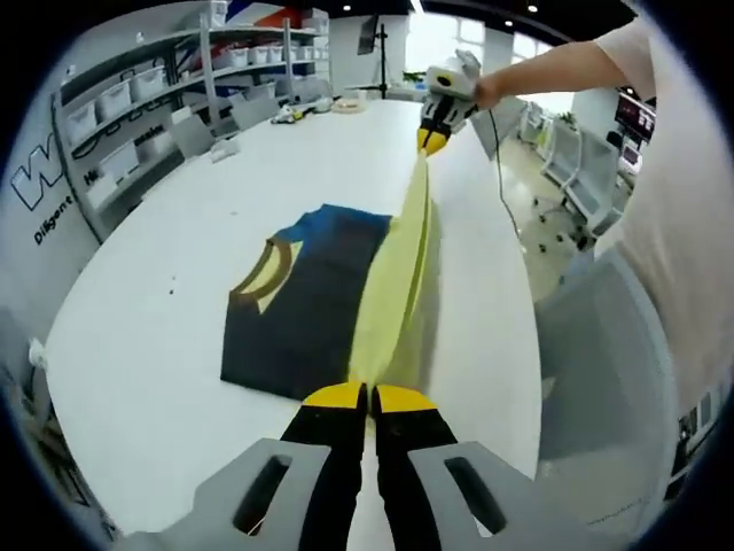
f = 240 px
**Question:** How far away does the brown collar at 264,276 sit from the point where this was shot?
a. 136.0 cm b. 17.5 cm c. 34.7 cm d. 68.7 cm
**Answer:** c

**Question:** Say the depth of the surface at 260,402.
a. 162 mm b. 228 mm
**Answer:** b

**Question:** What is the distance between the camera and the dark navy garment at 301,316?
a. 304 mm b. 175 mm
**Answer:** a

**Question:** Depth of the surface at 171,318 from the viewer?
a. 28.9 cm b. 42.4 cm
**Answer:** a

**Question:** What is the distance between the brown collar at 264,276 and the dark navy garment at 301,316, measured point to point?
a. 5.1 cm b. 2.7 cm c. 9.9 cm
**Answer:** c

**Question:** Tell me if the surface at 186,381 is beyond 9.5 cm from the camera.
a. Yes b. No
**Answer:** a

